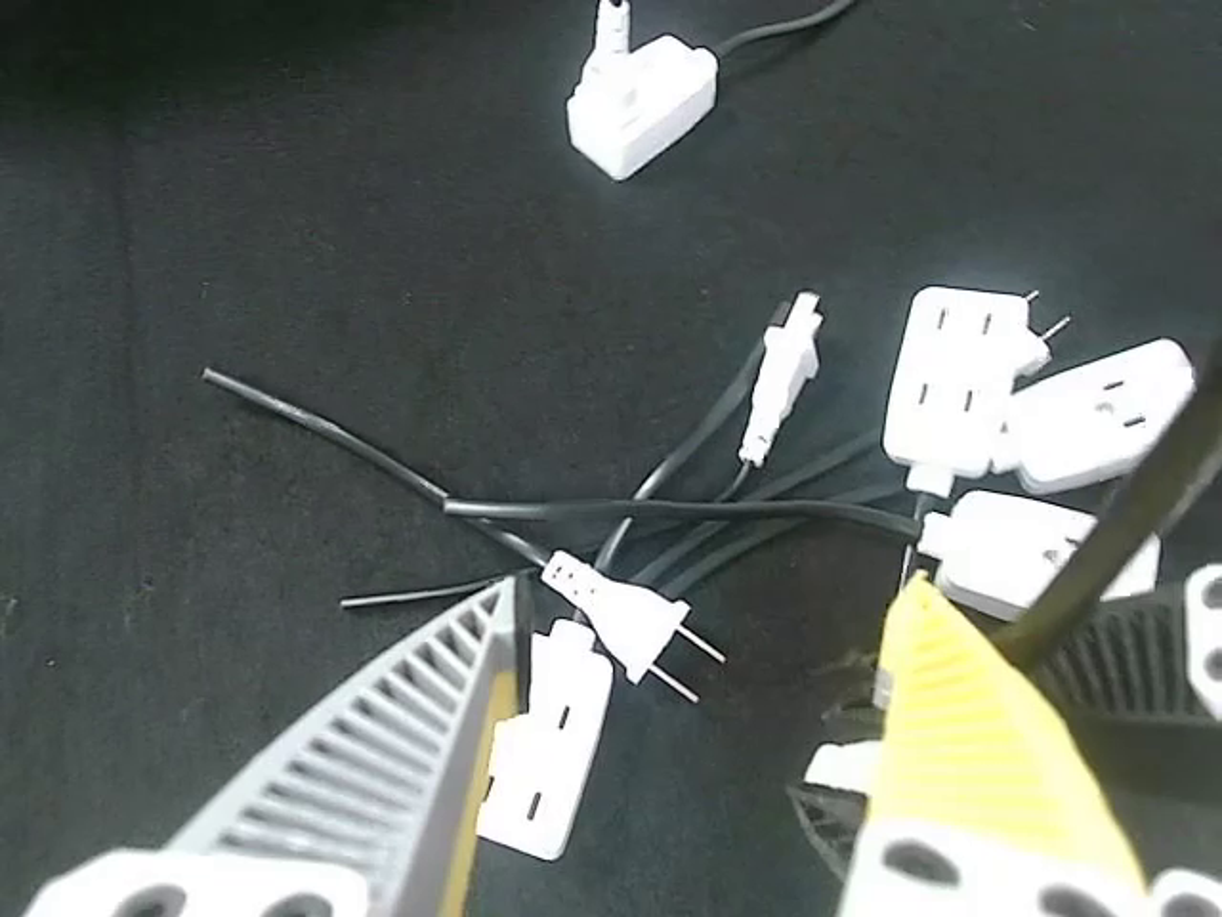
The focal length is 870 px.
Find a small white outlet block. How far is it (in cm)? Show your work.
Position in the image: (545, 747)
Endpoints: (513, 846), (580, 625)
Size in the image = √((580 - 513)² + (846 - 625)²) = 231 px
Real size ≈ 5.6 cm
Depth = focal length × real size / size in the image = 870 × 5.6 / 231 = 21.1 cm
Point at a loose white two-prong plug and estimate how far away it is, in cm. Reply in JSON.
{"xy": [621, 616], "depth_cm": 23.2}
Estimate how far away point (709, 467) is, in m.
0.264
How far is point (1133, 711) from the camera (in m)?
0.119
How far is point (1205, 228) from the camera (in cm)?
29.1
